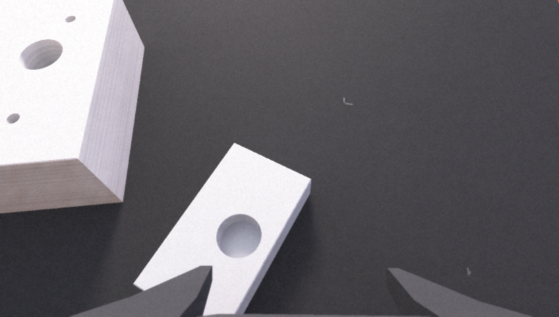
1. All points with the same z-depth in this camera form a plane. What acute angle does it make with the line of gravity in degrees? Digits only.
60
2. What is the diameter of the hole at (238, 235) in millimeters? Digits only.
21
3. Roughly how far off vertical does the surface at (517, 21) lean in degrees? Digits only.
90
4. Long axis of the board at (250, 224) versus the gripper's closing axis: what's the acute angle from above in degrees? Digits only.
62
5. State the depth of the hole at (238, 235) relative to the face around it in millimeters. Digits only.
10
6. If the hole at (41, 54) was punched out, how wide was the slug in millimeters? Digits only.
22
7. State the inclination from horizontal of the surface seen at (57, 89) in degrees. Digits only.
0
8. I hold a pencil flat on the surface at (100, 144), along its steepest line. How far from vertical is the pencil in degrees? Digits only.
0
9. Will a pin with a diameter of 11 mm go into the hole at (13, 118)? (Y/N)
N
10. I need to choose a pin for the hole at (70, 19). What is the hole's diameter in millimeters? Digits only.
6
